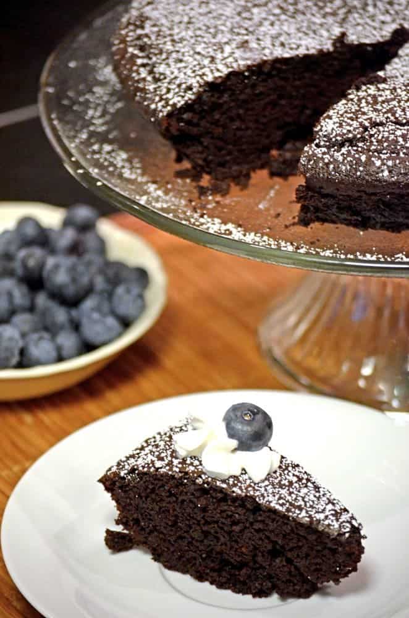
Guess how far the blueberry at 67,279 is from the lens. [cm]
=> 47.4 cm.
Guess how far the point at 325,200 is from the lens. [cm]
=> 41.4 cm.
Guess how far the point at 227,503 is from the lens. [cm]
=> 37.7 cm.
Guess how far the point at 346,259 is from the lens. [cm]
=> 38.3 cm.
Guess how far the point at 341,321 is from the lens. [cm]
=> 49.7 cm.
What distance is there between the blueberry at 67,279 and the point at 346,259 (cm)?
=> 12.7 cm.
